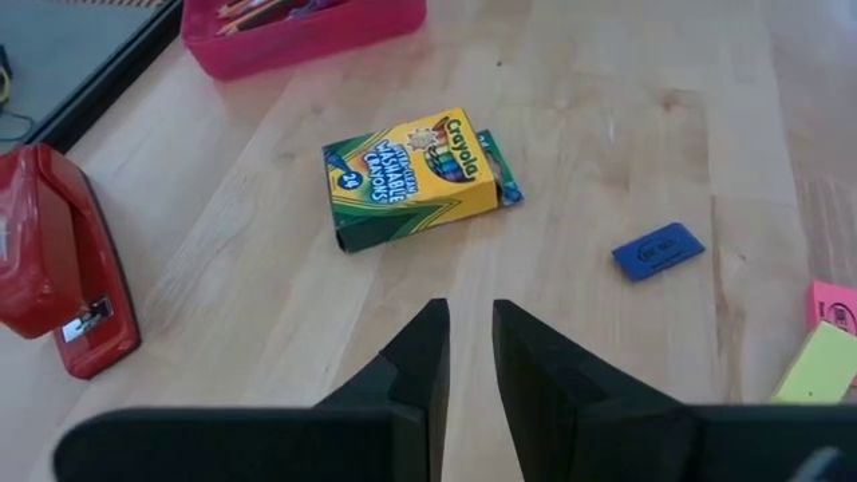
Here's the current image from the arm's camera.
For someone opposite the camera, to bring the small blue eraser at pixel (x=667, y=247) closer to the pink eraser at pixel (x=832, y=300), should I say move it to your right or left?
Left

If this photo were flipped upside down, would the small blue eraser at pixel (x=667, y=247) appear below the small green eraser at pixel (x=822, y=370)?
Yes

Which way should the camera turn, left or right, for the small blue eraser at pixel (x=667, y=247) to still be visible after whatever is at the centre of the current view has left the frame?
Right

